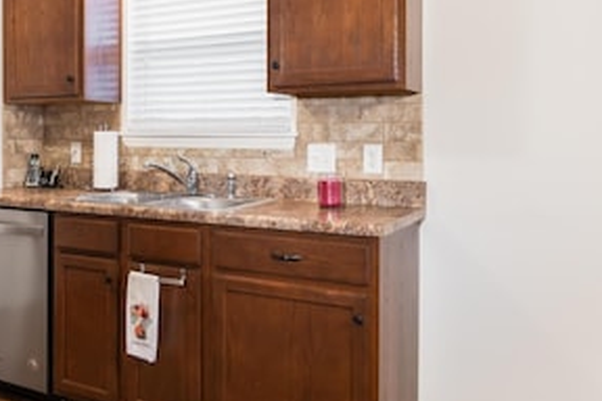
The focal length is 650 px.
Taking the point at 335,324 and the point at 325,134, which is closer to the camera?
the point at 335,324

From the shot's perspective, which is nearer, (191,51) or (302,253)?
(302,253)

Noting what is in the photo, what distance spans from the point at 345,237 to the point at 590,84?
1064 mm

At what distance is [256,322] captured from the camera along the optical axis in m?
2.41

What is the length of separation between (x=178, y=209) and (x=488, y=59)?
1327 mm

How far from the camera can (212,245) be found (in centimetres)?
245

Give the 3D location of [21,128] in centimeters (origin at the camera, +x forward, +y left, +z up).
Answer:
(340, 155, 40)

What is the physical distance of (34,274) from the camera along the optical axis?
9.19ft

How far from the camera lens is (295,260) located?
2.34 meters

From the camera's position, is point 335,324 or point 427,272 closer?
point 335,324

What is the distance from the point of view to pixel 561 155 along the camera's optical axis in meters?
2.59

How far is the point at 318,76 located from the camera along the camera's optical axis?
8.36ft

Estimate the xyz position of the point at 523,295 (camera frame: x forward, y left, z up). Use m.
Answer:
(2.68, -0.81, -0.34)

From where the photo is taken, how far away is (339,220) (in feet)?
7.65

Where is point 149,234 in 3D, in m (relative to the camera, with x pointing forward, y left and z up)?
(2.55, 0.61, -0.14)

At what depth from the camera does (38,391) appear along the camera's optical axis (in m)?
2.86

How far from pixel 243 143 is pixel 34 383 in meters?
1.46

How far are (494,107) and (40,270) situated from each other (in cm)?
201

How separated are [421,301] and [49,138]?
7.15 ft

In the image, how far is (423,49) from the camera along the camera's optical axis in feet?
8.90

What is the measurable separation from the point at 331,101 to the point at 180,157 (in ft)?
2.67
